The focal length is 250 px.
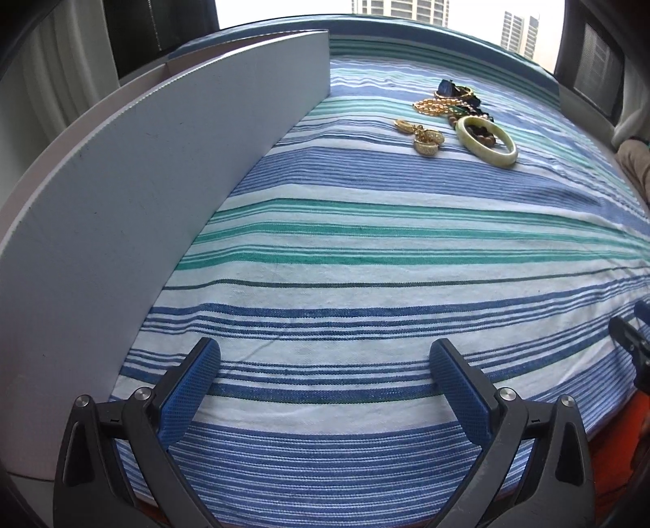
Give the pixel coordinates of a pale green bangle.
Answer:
(487, 140)

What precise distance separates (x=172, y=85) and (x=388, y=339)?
0.17 metres

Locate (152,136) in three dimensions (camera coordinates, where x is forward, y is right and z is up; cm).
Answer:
(9.3, -8.7, 6.8)

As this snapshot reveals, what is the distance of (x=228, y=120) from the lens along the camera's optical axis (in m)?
0.14

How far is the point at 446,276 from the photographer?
0.13m

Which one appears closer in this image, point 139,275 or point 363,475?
point 363,475

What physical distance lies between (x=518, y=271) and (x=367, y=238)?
4.28 inches

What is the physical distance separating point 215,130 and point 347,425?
0.607 feet

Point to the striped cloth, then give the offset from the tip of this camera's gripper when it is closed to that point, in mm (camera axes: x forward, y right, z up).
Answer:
(386, 252), offset (12, 37, 45)

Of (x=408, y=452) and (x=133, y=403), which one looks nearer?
(x=133, y=403)

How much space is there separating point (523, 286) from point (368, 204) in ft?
0.40

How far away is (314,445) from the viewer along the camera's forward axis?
0.296 feet

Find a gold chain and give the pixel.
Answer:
[432,107]

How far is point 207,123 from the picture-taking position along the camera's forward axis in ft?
0.41

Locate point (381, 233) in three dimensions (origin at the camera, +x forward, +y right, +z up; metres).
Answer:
(0.150, 0.036, 0.022)

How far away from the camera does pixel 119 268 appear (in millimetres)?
100

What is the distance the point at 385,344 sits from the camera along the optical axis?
11.4cm

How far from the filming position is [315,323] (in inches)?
4.80

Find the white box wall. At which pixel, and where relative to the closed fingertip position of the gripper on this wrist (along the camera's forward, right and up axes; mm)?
[122, 183], offset (-44, -96, 76)

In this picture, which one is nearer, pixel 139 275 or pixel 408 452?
pixel 408 452

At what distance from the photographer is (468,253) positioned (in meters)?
0.14
